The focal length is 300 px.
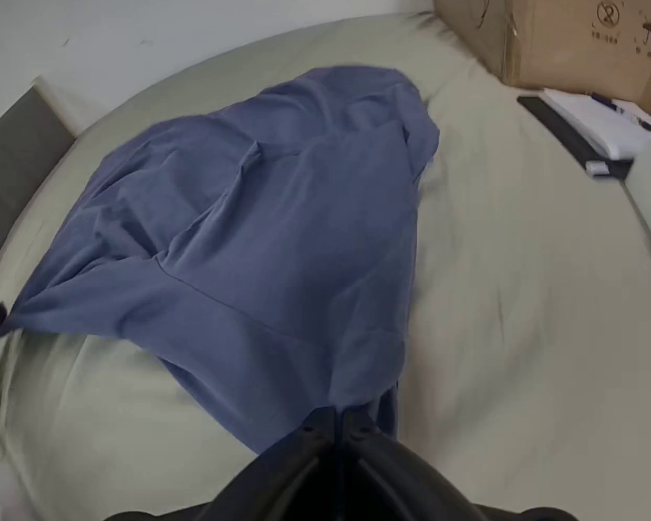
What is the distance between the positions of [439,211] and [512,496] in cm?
19.7

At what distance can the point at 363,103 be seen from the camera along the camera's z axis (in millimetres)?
304

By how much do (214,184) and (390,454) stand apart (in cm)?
28.7

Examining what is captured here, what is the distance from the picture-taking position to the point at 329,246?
21.5cm

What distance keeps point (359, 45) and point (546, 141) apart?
1.387 ft

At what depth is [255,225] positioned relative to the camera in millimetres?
243

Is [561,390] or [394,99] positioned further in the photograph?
[394,99]

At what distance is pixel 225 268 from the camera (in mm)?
224

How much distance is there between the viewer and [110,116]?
33.56 inches

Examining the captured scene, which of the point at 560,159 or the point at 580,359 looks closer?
the point at 580,359

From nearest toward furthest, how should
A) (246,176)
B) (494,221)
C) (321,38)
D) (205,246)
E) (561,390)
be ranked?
(561,390) < (494,221) < (205,246) < (246,176) < (321,38)

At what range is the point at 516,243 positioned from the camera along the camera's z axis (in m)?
0.185

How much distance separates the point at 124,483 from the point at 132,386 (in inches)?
3.22

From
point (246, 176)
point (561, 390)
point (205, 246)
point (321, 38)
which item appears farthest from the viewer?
point (321, 38)

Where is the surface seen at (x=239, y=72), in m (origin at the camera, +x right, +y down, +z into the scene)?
(-0.188, -0.410, 0.558)

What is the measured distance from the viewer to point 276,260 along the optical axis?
21.6 cm

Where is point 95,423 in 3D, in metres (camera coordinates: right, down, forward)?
(-0.205, 0.136, 0.184)

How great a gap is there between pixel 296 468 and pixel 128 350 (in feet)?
0.735

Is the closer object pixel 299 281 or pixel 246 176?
pixel 299 281

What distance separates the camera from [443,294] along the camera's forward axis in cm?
17.9

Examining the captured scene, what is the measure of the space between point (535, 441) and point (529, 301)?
0.087 metres

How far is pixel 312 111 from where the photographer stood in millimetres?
312

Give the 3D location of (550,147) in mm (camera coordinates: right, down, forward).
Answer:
(222, -119, 231)
